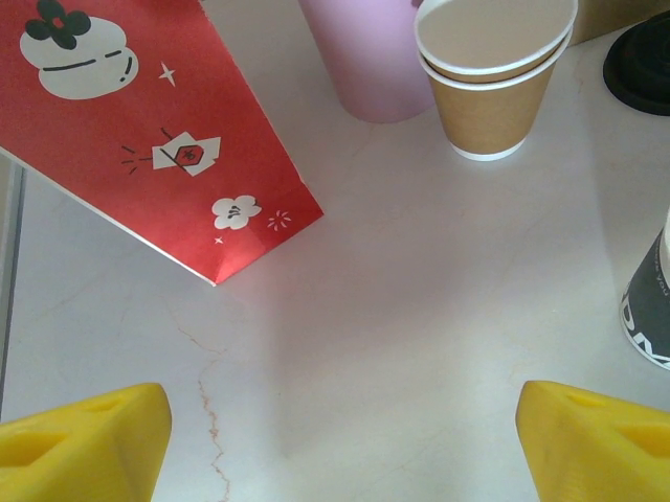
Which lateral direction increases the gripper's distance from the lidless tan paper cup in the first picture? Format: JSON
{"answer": "left"}
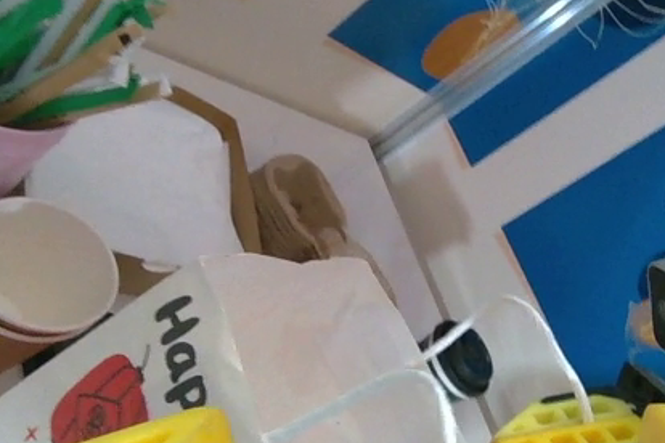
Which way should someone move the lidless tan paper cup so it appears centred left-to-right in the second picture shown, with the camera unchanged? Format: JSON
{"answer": "right"}
